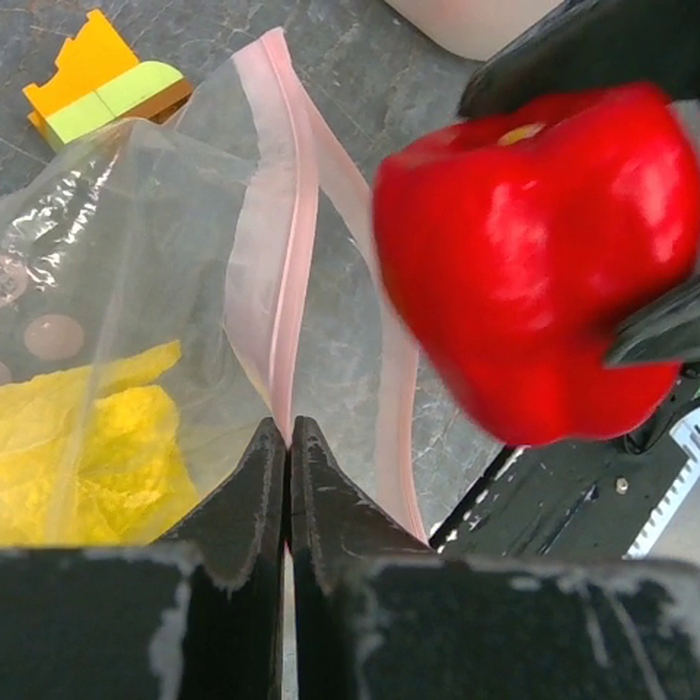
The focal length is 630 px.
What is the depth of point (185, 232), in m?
0.369
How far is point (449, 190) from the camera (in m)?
0.126
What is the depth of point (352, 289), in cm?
40.9
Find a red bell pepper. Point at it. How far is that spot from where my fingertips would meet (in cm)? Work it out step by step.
Where the fingertips would meet: at (288, 431), depth ≈ 14.9 cm
Red bell pepper: at (538, 204), depth ≈ 12.3 cm
Ahead = object depth - fingertip depth = 12.3 - 14.9 = -2.6 cm
Right of the fingertips ≈ 4.9 cm
Down from the fingertips ≈ -4.7 cm
Total distance = √(ahead² + right² + down²) = √((-2.6)² + 4.9² + (-4.7)²) = 7.3 cm
